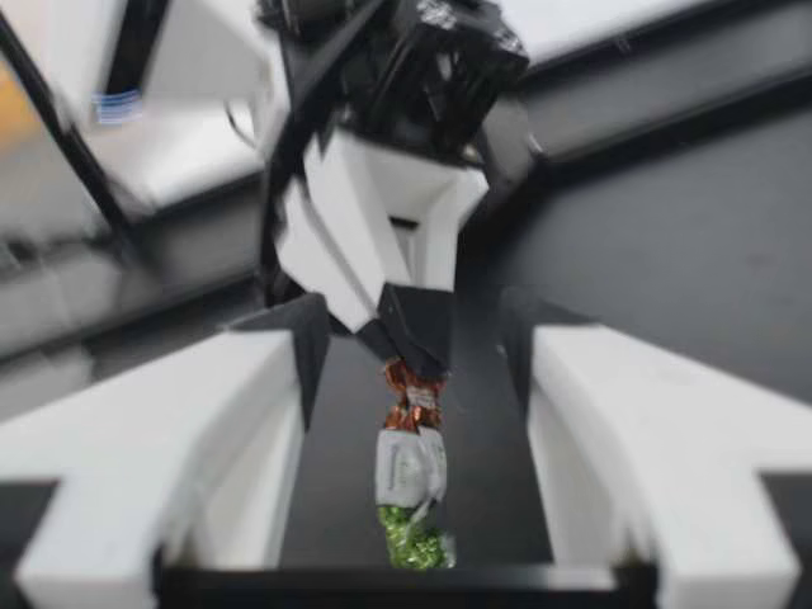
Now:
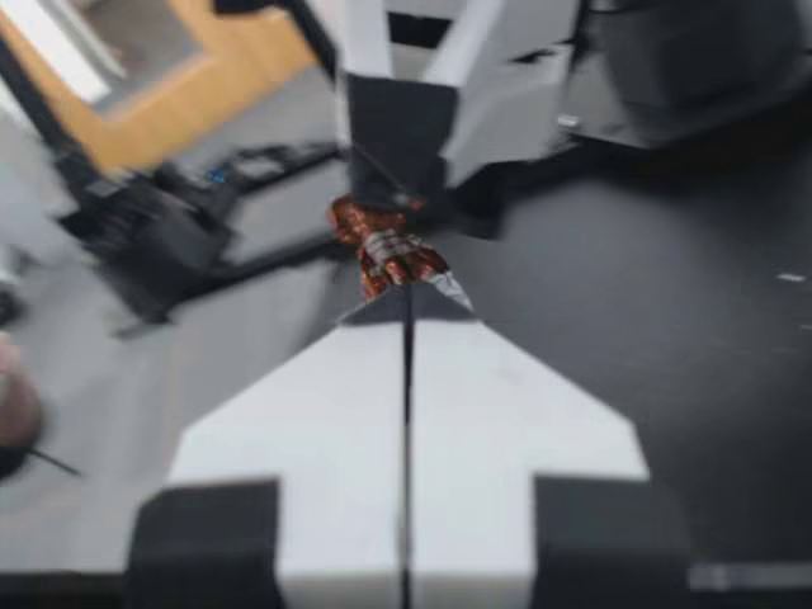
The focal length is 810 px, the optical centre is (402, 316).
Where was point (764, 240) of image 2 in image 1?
[487, 309]
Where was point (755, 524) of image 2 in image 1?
[499, 523]
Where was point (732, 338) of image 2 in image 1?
[470, 385]
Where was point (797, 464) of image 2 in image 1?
[525, 476]
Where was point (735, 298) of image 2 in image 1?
[469, 355]
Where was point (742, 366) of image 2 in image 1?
[479, 406]
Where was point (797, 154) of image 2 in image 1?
[505, 243]
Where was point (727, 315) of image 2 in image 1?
[464, 368]
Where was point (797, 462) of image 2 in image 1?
[525, 474]
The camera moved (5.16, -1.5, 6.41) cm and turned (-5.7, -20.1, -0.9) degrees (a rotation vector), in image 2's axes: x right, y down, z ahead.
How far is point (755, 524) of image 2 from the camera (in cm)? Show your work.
In image 1: (499, 523)
Lens distortion: small
Without the rotation = (499, 523) rotated by (5.7, 20.1, 0.9) degrees = (805, 460)
Disparity in y = 460 - 524 = -64 px
Pixels from centre = 460 - 316 = 144 px
Depth = (focal length * move down - pixels from centre * move ahead) / disparity = (810 * (-1.5) - 144 * 6.41) / (-64) = (-1215 - 923.04) / (-64) = -2138.04 / (-64) = 33.4 cm
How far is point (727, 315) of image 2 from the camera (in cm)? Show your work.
In image 1: (464, 368)
Lens distortion: small
Without the rotation = (464, 368) rotated by (5.7, 20.1, 0.9) degrees = (770, 291)
Disparity in x = 770 - 727 = 43 px
Pixels from centre = 770 - 402 = 368 px
Depth = (focal length * move right - pixels from centre * move ahead) / disparity = (810 * 5.16 - 368 * 6.41) / 43 = (4179.6 - 2358.88) / 43 = 1820.72 / 43 = 42.3 cm
